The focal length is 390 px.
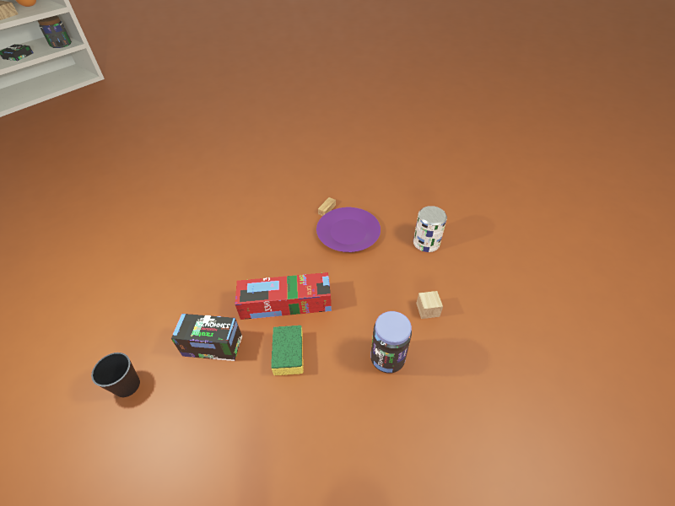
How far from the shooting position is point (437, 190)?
1.249 meters

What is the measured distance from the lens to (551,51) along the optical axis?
198.9cm

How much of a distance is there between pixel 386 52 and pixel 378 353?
1.750 meters

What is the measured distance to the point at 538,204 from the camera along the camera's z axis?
119.6 cm

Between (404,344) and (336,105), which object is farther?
(336,105)

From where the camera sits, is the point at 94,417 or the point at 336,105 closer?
the point at 94,417

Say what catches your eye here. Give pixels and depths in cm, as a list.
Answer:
- sponge (287, 350): 83.0 cm
- jar (391, 341): 73.7 cm
- block (429, 304): 89.7 cm
- box (207, 336): 81.0 cm

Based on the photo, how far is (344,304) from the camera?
955 millimetres

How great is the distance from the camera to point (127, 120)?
5.167 ft

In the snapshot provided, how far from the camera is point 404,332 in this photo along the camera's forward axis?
2.453 ft

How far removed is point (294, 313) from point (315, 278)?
0.099 meters

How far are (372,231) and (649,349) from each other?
0.700 meters

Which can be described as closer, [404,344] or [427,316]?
[404,344]

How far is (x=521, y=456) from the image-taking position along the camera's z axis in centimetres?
72.1

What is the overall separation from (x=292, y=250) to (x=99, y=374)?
0.529 metres

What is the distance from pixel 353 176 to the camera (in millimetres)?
1303

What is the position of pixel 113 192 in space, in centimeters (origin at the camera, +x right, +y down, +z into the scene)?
(-72.8, -19.6, 126.1)

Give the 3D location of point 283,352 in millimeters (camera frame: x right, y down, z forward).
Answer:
(-116, 211, 828)
